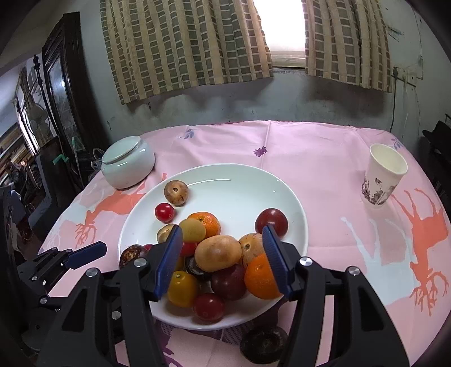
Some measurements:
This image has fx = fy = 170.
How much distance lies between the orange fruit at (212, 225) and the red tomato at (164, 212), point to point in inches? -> ~3.4 in
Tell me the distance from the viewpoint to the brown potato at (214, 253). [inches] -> ~5.7 in
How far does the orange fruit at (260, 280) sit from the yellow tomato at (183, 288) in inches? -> ~2.9 in
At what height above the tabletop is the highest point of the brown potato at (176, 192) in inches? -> ~1.3 in
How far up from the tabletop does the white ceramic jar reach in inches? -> ~3.1 in
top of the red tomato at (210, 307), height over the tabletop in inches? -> ~1.7 in
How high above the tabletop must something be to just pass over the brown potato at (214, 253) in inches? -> ~2.7 in
